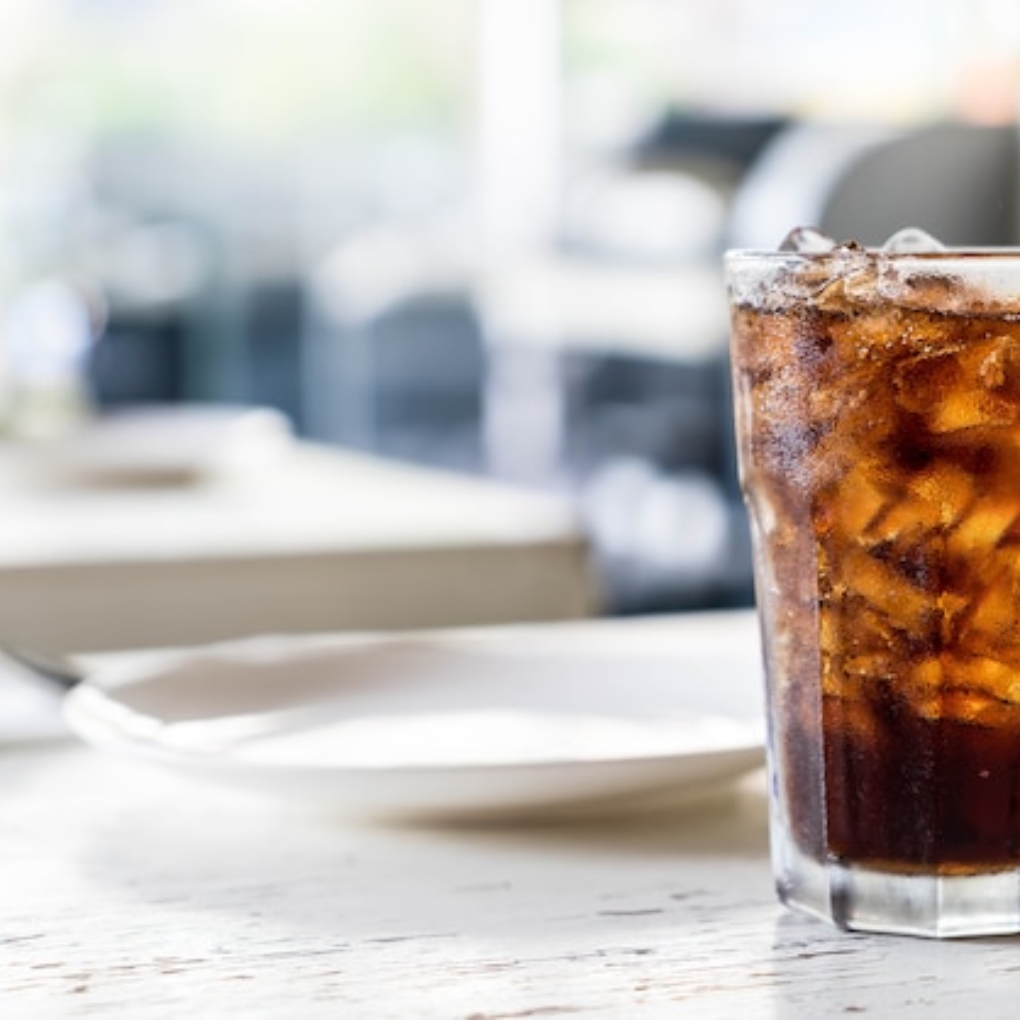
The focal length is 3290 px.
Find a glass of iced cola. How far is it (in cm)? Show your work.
Pixel: (938, 569)
Edges: (933, 242), (938, 935)
Size in the image = sqrt((938 - 933)**2 + (935 - 242)**2) = 693 px
Real size ~ 14.6 cm
Depth = focal length * real size / size in the image = 3290 * 14.6 / 693 = 69.3 cm
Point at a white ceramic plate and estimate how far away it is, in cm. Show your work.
Pixel: (450, 718)
Edges: (69, 723), (757, 713)
Size in the image = sqrt((757 - 69)**2 + (723 - 713)**2) = 688 px
Real size ~ 18.4 cm
Depth = focal length * real size / size in the image = 3290 * 18.4 / 688 = 88.0 cm
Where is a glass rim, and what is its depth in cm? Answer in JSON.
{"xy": [948, 255], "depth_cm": 68.2}
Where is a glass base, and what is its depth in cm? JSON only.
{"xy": [938, 896], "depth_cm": 69.0}
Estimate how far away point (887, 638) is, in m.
0.694
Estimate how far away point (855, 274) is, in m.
0.685
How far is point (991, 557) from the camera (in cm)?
69.2
